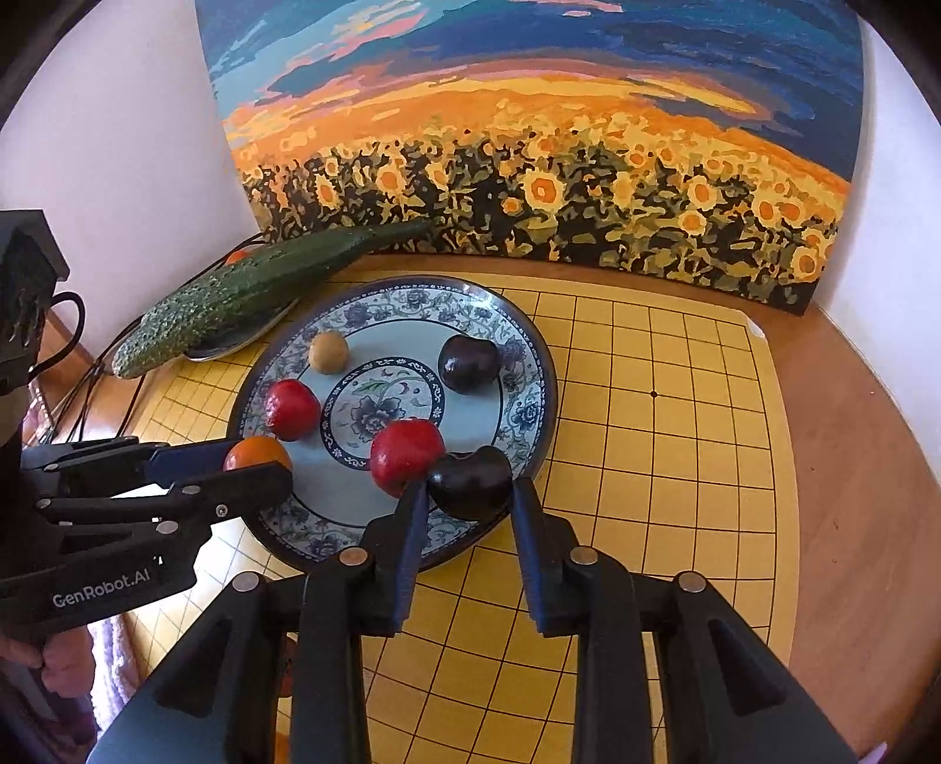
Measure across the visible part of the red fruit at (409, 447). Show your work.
Real size ≈ 3.3 cm
Edge pixels: (372, 478), (435, 426)
Size in pixels = √((435 - 372)² + (478 - 426)²) = 82 px
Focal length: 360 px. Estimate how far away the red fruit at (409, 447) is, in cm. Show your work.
Depth = focal length · real size / size in pixels = 360 · 3.3 / 82 = 14.5 cm
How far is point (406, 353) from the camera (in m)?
0.200
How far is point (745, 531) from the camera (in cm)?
12.1
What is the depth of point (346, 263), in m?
0.216
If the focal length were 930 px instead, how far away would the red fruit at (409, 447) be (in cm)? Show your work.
Depth = focal length · real size / size in pixels = 930 · 3.3 / 82 = 37.4 cm
